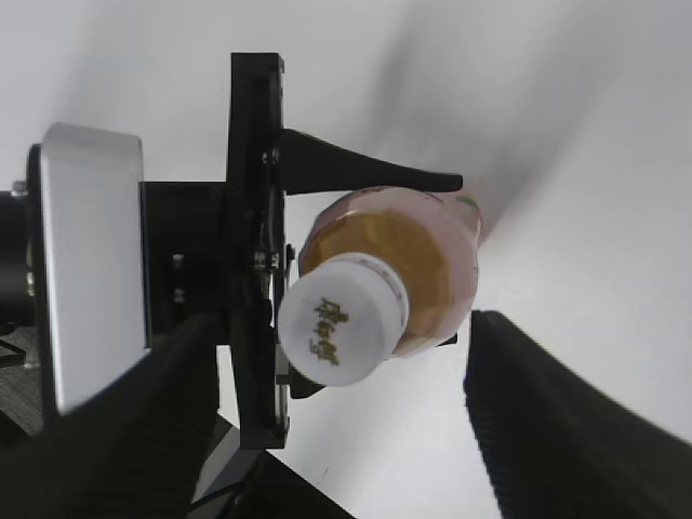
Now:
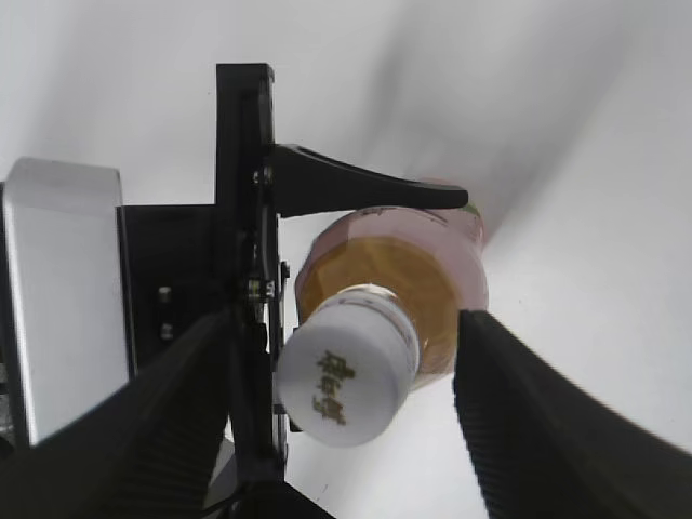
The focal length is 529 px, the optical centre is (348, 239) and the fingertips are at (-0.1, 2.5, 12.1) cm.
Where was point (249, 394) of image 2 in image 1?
[253, 364]
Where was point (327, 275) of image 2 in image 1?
[328, 245]
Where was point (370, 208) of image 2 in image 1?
[370, 187]
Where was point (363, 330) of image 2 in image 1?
[358, 281]
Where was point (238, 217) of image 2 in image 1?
[247, 195]
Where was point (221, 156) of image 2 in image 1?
[233, 137]
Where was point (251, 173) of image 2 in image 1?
[260, 154]
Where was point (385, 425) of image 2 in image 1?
[374, 366]
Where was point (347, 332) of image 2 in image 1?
[343, 281]
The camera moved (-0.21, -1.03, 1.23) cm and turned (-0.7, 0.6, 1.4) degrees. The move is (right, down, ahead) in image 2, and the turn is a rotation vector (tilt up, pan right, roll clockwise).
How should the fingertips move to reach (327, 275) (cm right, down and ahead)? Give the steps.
Match in image 1: (328, 245)
Lens distortion: small
Without the rotation = (328, 245) rotated by (0.7, -0.6, -1.4) degrees = (323, 239)
Parallax in y = 239 − 275 = -36 px
Pixels from centre = 239 − 239 = 0 px
Depth = (focal length × move down − pixels from centre × move ahead) / parallax = (529 × (-1.03) − 0 × 1.23) / (-36) = (-544.87 − 0) / (-36) = -544.87 / (-36) = 15.1 cm
Right of the camera = (x − centre x) × depth / focal length = (327 − 348) × 15.1 / 529 = -0.6 cm
Down from the camera = (y − centre y) × depth / focal length = (275 − 239) × 15.1 / 529 = 1.0 cm
Offset = (right, down, depth) − fingertips = (-0.6, 1.0, 15.1) − (-0.1, 2.5, 12.1) = (-0.5, -1.5, 3.0) cm
Between the fingers? no
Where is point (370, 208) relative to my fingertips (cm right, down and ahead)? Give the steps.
Match in image 1: (370, 187)
Lens distortion: small
Without the rotation = (370, 187) rotated by (0.7, -0.6, -1.4) degrees = (363, 180)
Parallax in y = 180 − 208 = -28 px
Pixels from centre = 180 − 239 = -59 px
Depth = (focal length × move down − pixels from centre × move ahead) / parallax = (529 × (-1.03) − (-59) × 1.23) / (-28) = (-544.87 − (-72.57)) / (-28) = -472.3 / (-28) = 16.9 cm
Right of the camera = (x − centre x) × depth / focal length = (370 − 348) × 16.9 / 529 = 0.7 cm
Down from the camera = (y − centre y) × depth / focal length = (208 − 239) × 16.9 / 529 = -1.0 cm
Offset = (right, down, depth) − fingertips = (0.7, -1.0, 16.9) − (-0.1, 2.5, 12.1) = (0.8, -3.5, 4.8) cm
Between the fingers? no
